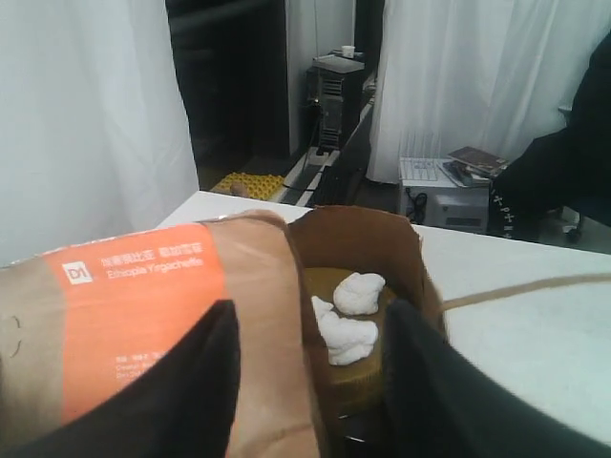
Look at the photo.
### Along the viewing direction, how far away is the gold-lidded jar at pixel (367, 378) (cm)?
21 cm

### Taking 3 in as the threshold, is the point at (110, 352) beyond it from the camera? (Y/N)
Y

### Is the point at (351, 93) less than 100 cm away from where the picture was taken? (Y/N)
N

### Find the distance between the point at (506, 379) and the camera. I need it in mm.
482 mm

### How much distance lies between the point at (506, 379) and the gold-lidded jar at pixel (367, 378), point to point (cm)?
34 cm

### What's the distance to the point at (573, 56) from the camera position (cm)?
170 cm

